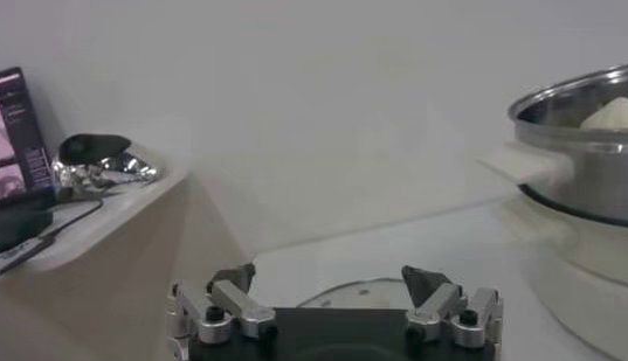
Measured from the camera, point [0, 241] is 0.483m away.
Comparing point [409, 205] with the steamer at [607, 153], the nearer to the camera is the steamer at [607, 153].
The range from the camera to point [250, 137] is 0.715m.
